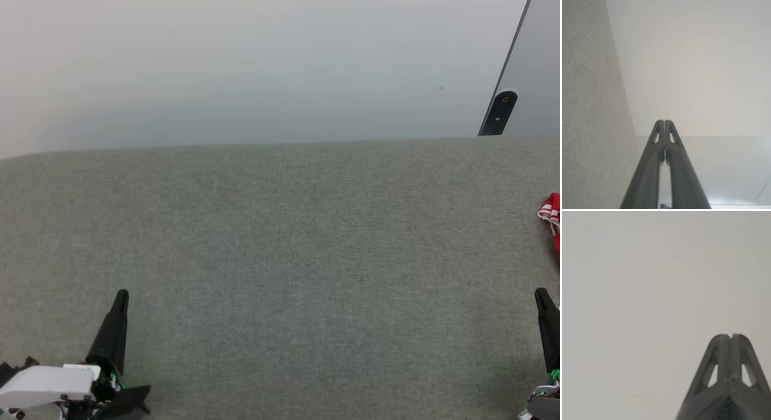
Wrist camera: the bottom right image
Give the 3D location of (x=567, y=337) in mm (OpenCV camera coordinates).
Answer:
(-176, 38, 644)

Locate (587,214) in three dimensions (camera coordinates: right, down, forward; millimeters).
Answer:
(-124, -161, 538)

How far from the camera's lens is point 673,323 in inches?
23.97

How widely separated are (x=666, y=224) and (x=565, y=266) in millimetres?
186

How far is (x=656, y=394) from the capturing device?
0.69 metres

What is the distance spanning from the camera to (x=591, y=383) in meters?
0.69

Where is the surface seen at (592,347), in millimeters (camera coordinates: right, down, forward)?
(-134, 58, 655)

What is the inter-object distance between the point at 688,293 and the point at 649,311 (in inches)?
3.07

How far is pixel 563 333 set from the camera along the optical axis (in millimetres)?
641

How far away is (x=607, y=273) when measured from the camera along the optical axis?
1.915ft

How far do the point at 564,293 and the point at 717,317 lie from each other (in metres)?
0.27

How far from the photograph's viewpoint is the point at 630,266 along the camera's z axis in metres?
0.57

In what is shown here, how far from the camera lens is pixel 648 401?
703 millimetres

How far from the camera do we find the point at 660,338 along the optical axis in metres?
0.63

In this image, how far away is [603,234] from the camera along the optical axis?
21.69 inches
